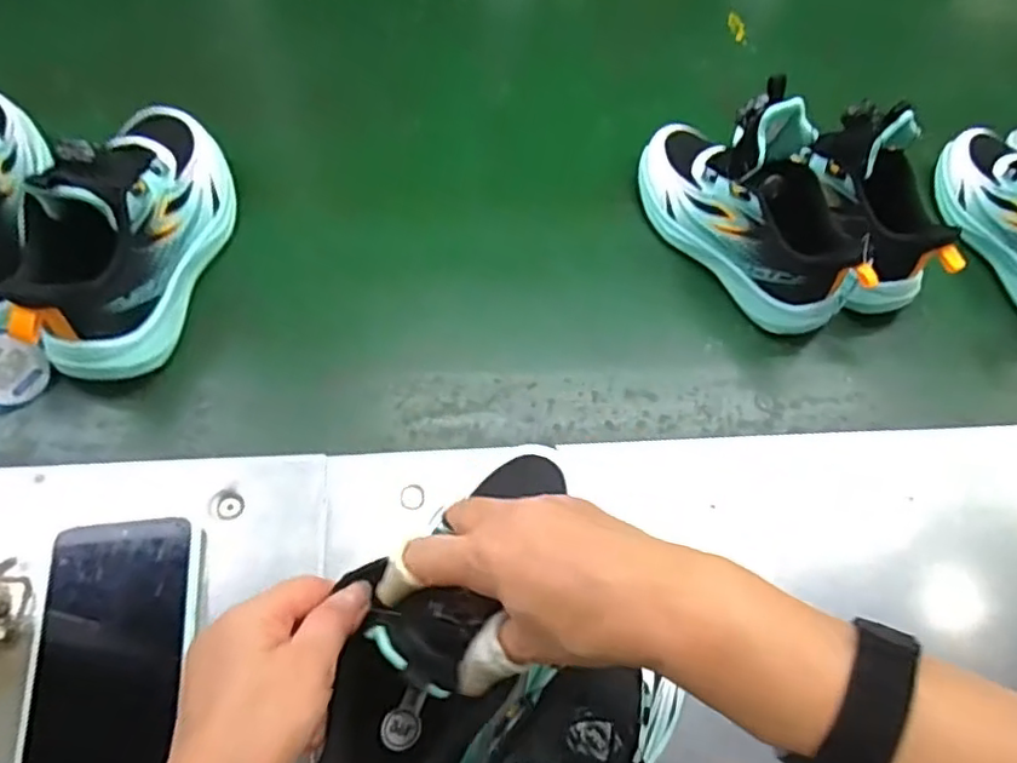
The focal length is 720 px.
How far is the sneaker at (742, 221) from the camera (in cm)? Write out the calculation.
Opposite edges: (686, 124), (784, 336)
Physical size across the view ~ 18.3 cm
Apparent size = sqrt((784 - 686)**2 + (336 - 124)**2) = 234 px
Depth = focal length * physical size / apparent size = 720 * 18.3 / 234 = 56.3 cm
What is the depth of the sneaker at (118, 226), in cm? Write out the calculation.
Opposite edges: (140, 109), (140, 377)
Physical size across the view ~ 18.1 cm
Apparent size = 377 - 109 = 268 px
Depth = focal length * physical size / apparent size = 720 * 18.1 / 268 = 48.6 cm
